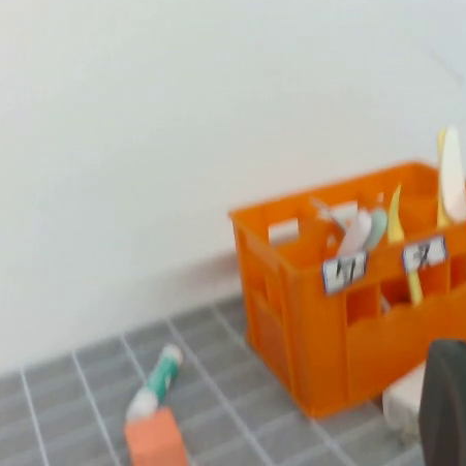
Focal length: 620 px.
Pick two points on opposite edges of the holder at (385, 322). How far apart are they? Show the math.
True size ≈ 19.0 cm
Edges: (348, 180), (420, 365)
Apparent size = √((420 - 348)² + (365 - 180)²) = 199 px
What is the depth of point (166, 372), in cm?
56.2
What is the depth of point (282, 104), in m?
0.64
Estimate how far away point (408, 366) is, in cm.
51.5
